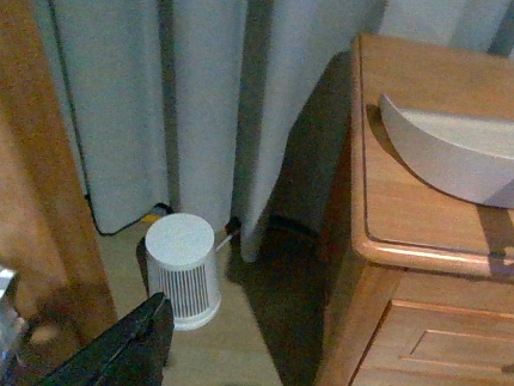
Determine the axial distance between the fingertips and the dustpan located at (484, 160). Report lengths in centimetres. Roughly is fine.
30 cm

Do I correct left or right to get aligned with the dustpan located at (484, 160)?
right

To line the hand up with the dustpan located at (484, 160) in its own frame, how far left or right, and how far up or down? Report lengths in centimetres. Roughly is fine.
right: 13 cm and down: 9 cm

